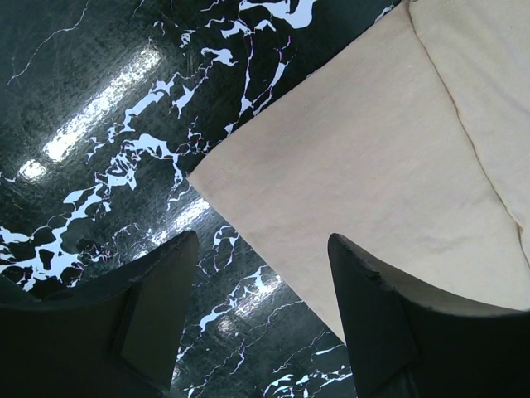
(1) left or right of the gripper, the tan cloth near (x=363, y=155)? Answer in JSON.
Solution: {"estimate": "right"}
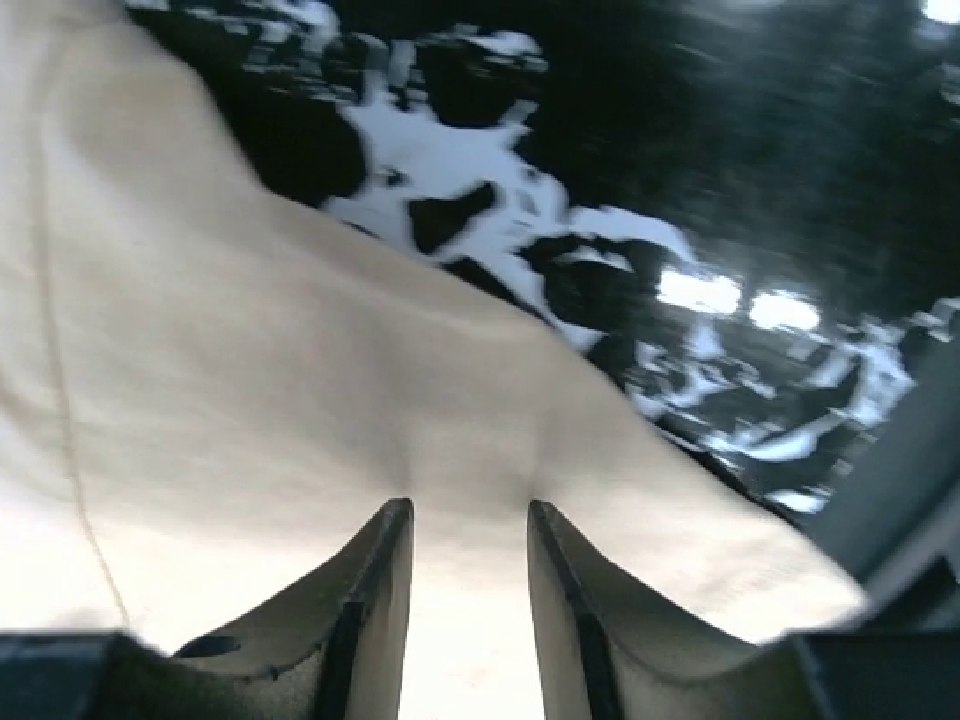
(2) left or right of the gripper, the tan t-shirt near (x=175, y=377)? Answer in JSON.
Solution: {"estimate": "left"}
